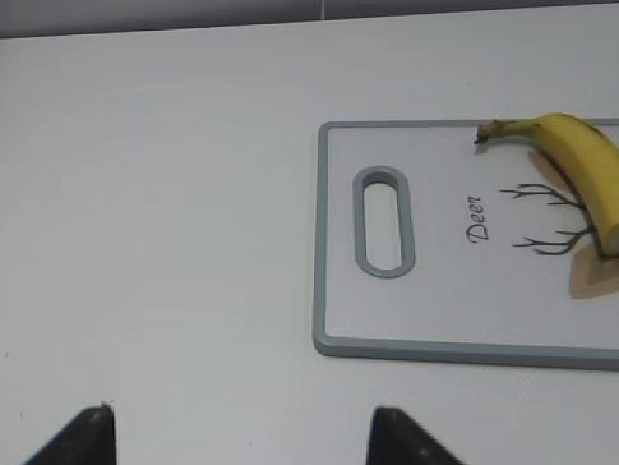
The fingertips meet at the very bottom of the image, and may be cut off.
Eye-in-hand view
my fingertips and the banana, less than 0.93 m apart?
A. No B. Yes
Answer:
B. Yes
